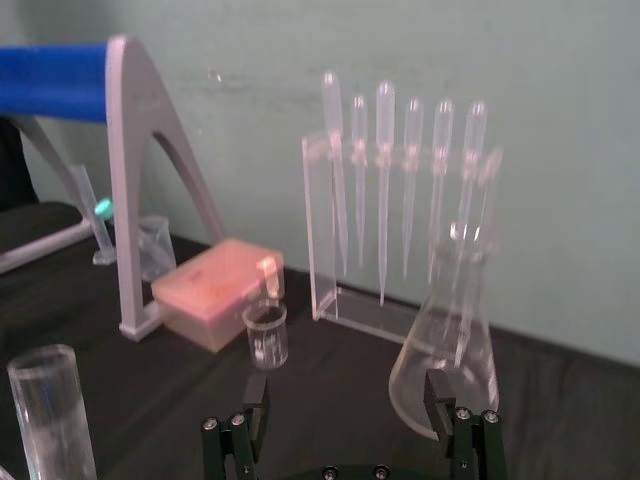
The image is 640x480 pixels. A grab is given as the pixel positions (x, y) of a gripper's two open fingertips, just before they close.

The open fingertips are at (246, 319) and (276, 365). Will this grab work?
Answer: Yes

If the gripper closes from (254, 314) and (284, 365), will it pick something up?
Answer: Yes

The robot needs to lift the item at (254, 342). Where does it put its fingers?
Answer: [[236, 344], [299, 332]]

